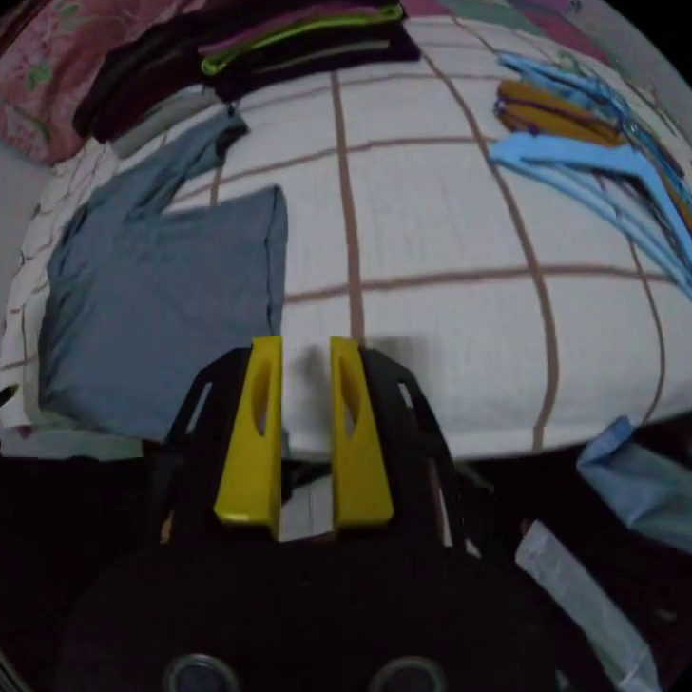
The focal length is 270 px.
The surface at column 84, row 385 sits 0.338 m from the camera.
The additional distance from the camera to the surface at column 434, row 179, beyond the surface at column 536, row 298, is 0.043 m.
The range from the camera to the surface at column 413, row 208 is 0.300 m.
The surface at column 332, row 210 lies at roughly 0.321 m from the camera.
